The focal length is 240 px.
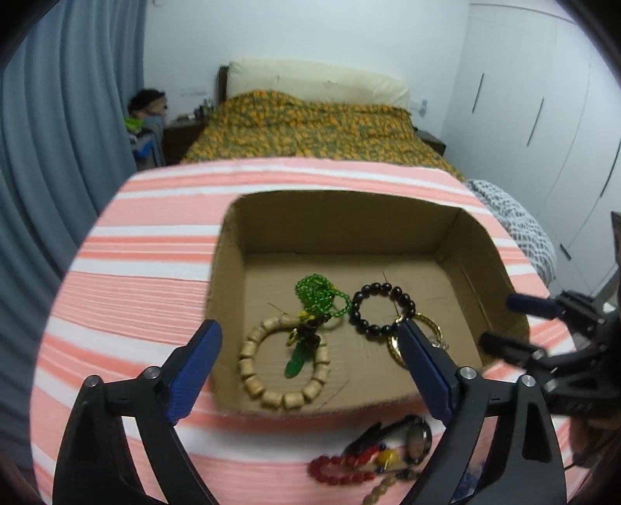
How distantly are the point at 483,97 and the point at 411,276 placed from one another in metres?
2.50

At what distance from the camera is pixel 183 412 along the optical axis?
0.207ft

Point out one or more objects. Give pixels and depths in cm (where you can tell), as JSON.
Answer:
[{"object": "wooden bead bracelet", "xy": [285, 397]}, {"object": "watch", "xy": [417, 439], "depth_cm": 14.4}, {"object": "dark cord", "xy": [308, 331]}, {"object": "red bead string", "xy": [338, 466]}, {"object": "black bead bracelet", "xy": [382, 311]}, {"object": "green bead chain", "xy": [316, 291]}]

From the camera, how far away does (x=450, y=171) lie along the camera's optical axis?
1.33 m

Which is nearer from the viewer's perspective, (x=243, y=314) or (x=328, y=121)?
(x=243, y=314)

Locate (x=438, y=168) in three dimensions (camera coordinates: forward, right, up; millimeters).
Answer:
(1361, 876, 597)

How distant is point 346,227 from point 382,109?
2065mm

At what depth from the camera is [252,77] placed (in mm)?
1521

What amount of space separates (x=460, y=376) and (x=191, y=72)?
97.80 inches

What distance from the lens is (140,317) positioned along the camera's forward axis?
0.711 ft

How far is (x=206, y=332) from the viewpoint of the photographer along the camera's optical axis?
9.4 cm

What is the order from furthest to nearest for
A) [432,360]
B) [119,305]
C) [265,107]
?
[265,107]
[119,305]
[432,360]

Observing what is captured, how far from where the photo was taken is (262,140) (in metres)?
1.36

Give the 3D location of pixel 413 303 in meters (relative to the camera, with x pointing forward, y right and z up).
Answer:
(0.255, 0.122, -0.053)

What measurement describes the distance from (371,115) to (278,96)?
2.580 feet

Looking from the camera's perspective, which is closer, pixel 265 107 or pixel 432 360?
pixel 432 360

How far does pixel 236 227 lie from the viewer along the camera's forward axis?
9.41 inches

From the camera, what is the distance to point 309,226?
0.27 m
